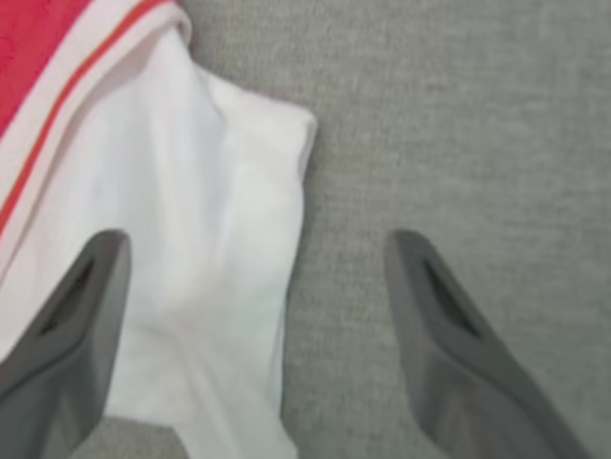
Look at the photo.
Input: Tell me if point 434,57 is nearer to the camera than 3 inches.
Output: No.
Input: Tell me if point 191,383 is nearer to the camera than 9 inches.
Output: Yes.
Input: Tell me if point 3,297 is nearer to the camera than 10 inches.
Output: Yes.
Input: Tell me if point 239,364 is nearer to the camera than 7 inches.
Output: Yes.
Input: Tell me if point 275,326 is nearer to the camera than 2.7 inches.
Output: No.
Input: Tell me if point 410,299 is nearer to the camera than 6 inches.
Output: Yes.
Input: is point 520,126 further away than 3.4 inches from cam
Output: Yes.
Input: What is the direct line distance between point 3,297 and point 410,299 (inches)?
Output: 3.9
